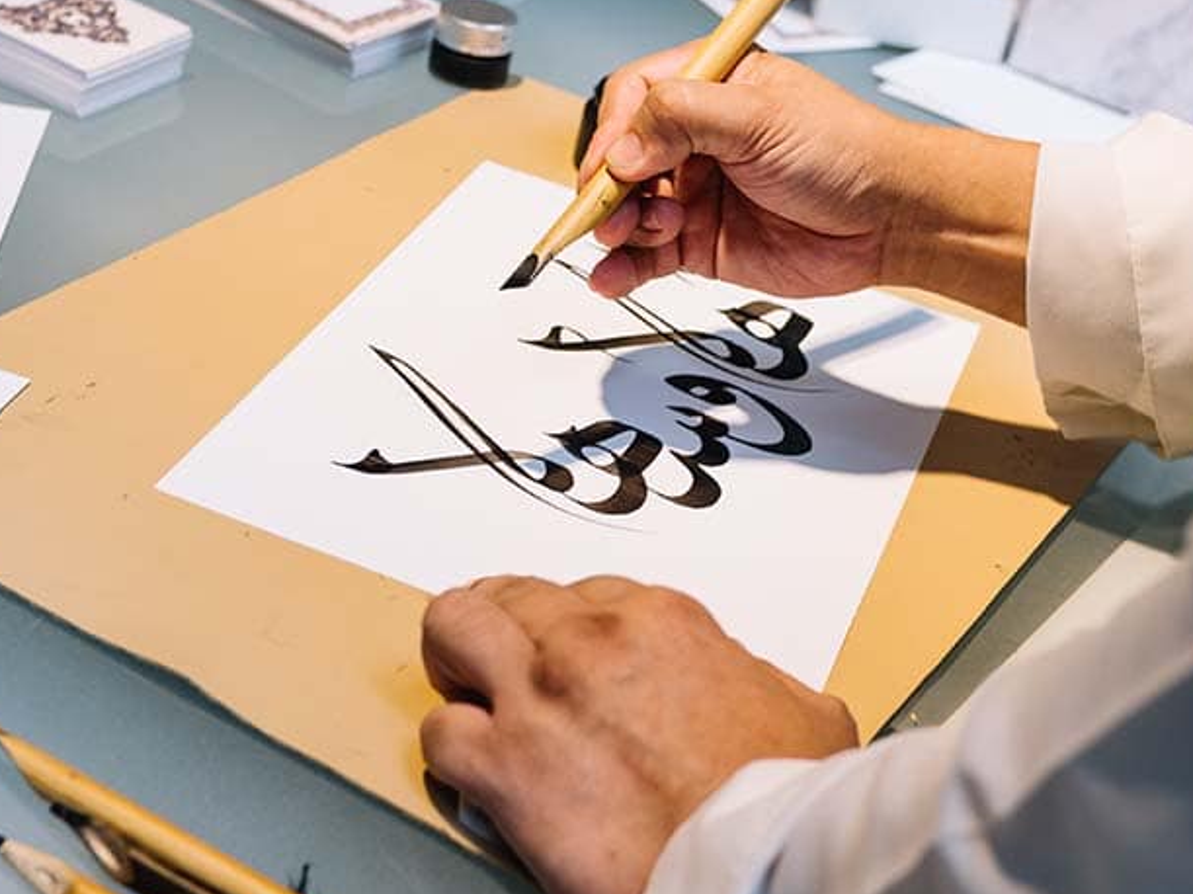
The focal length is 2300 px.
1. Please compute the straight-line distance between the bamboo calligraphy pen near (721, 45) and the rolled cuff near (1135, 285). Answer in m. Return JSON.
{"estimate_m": 0.177}
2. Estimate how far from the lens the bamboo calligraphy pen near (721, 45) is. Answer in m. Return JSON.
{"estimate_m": 0.872}
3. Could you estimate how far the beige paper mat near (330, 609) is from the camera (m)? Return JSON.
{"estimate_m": 0.705}
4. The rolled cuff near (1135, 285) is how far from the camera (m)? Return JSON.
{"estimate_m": 0.834}
